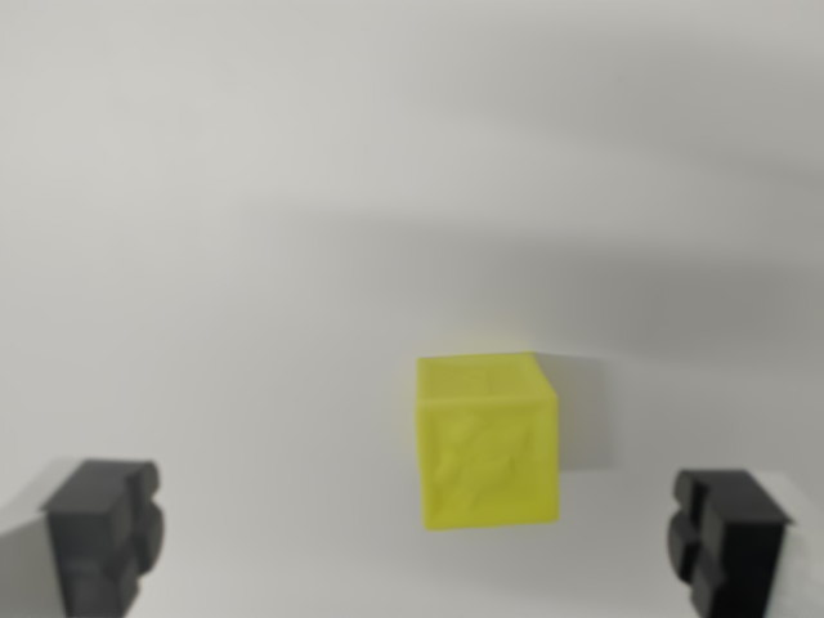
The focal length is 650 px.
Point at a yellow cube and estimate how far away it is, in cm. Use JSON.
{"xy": [487, 406], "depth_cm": 24.5}
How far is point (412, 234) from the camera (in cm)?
28.0
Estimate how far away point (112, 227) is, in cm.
27.9
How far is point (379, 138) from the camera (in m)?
0.271
